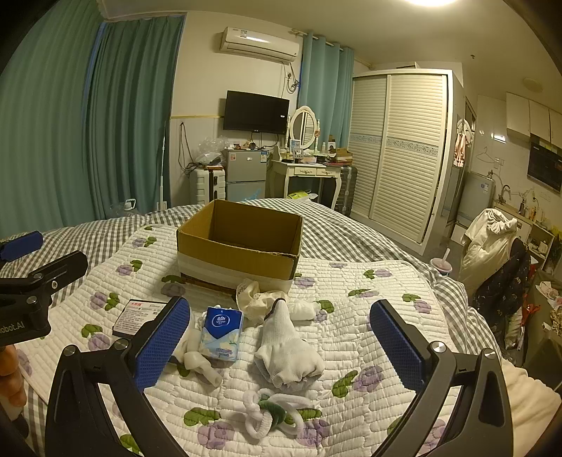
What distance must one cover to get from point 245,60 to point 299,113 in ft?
2.946

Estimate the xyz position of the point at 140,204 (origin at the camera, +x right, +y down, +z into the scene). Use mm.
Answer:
(-1463, -326, 1913)

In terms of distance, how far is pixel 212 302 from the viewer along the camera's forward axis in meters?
0.366

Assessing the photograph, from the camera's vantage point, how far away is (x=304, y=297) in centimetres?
41.7

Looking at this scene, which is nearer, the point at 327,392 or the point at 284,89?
the point at 327,392

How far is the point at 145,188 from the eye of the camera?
6.255ft

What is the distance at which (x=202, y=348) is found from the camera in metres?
0.250

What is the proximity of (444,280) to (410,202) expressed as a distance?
77.94 inches

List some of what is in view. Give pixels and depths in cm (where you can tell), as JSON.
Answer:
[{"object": "white-and-green fuzzy hair tie", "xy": [270, 413]}, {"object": "small blue tissue packet", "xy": [221, 332], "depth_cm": 26.3}, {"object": "open cardboard box", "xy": [242, 246]}, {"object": "flat wipes pack", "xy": [139, 316], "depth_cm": 24.5}, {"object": "dressing table", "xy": [309, 174], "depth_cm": 221.8}, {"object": "small fridge", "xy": [244, 176], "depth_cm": 196.1}]

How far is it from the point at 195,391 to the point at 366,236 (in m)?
0.585

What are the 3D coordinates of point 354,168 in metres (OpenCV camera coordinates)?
(0.915, -0.833, 2.483)

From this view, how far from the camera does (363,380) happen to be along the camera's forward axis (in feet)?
0.720

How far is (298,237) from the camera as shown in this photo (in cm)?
43.7

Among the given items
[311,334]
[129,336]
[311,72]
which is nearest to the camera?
[129,336]

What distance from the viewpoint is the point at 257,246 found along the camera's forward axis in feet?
1.769

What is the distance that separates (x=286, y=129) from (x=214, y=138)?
2.728 ft

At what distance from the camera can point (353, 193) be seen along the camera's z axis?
2.651m

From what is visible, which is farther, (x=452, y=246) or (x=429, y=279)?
(x=452, y=246)
